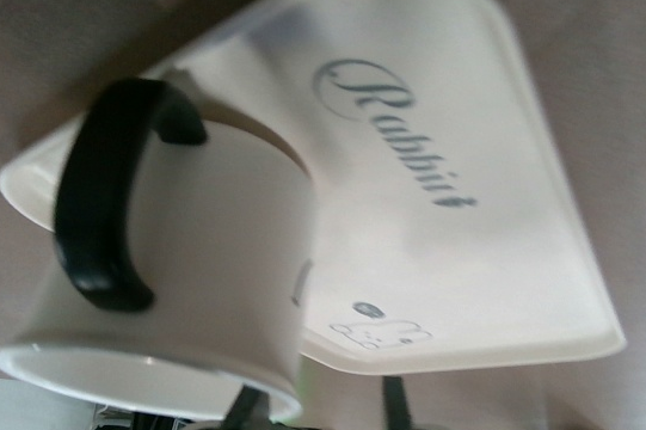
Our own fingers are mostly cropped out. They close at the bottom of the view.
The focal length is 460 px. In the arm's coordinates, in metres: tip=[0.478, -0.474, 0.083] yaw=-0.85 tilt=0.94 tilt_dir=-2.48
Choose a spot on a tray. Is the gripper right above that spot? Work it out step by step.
Tray: pixel (379, 61)
Going straight down, the gripper lands at: (342, 215)
Gap right in the image ~ 0.013 m
Gap up in the image ~ 0.084 m
Image right, in the arm's axes = (cos(yaw), sin(yaw)) = (cos(-0.85), sin(-0.85)) = (0.660, -0.751)
Image up, in the arm's axes = (-sin(yaw), cos(yaw)) = (0.751, 0.660)
Move = gap right * image right + gap up * image up = 0.013 * (0.660, -0.751) + 0.084 * (0.751, 0.660) = (0.072, 0.046) m
Target = tip + move = (0.478, -0.474) + (0.072, 0.046) = (0.550, -0.428) m
Distance to move = sqrt(0.072**2 + 0.046**2) = 0.085 m
Lined up (within 0.02 m)? 0.085 >= 0.02, so no
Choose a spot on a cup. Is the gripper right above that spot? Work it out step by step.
Cup: pixel (170, 306)
Going straight down, the gripper lands at: (342, 215)
Gap right in the image ~ -0.039 m
Gap up in the image ~ 0.059 m, after correcting for the viewing angle (in raw pixels, the point is below the landing spot)
Image right, in the arm's axes = (cos(yaw), sin(yaw)) = (cos(-0.85), sin(-0.85)) = (0.660, -0.751)
Image up, in the arm's axes = (-sin(yaw), cos(yaw)) = (0.751, 0.660)
Move = gap right * image right + gap up * image up = -0.039 * (0.660, -0.751) + 0.059 * (0.751, 0.660) = (0.019, 0.068) m
Target = tip + move = (0.478, -0.474) + (0.019, 0.068) = (0.497, -0.406) m
Distance to move = sqrt(0.019**2 + 0.068**2) = 0.071 m
Lined up (within 0.02 m)? 0.071 >= 0.02, so no
